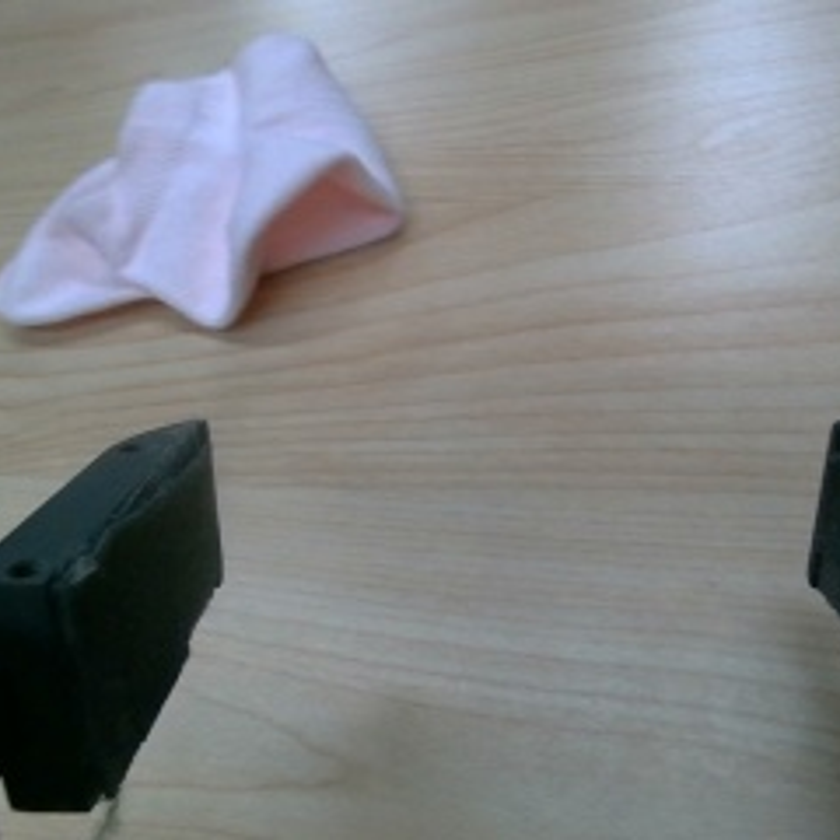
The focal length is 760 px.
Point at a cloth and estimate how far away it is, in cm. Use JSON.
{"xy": [246, 187], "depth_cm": 17.9}
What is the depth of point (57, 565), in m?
0.064
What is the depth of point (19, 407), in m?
0.183
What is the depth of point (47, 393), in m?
0.184
